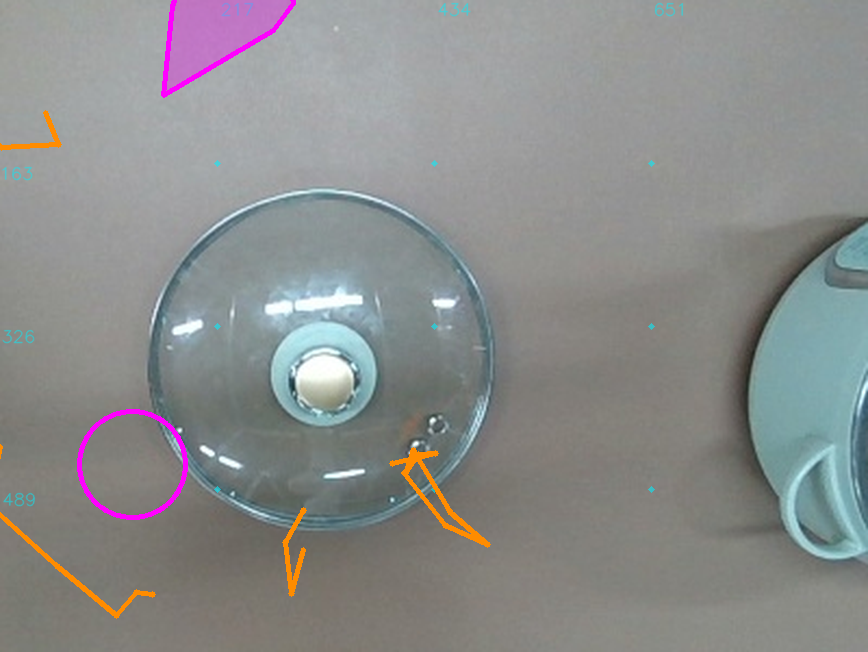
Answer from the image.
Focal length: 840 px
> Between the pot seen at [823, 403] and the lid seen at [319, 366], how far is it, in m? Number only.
0.299
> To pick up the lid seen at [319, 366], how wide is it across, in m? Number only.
0.237
